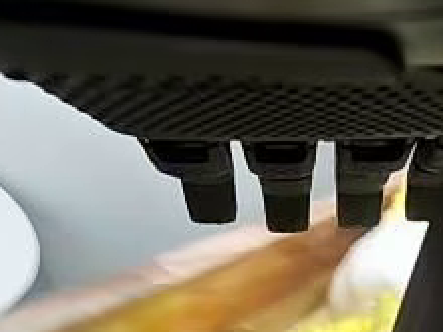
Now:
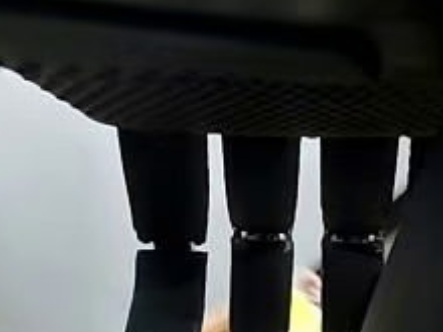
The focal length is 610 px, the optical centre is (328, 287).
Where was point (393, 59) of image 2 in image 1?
on the gripper
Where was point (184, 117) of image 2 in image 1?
on the gripper
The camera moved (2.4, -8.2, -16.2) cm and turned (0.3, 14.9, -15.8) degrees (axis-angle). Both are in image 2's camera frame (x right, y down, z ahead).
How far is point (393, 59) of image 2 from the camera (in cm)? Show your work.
Same point in image 1: it moves with the camera, so can't triangulate
Depth ≈ 6.1 cm
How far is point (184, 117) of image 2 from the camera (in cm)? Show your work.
Same point in image 1: it moves with the camera, so can't triangulate
Depth ≈ 9.0 cm
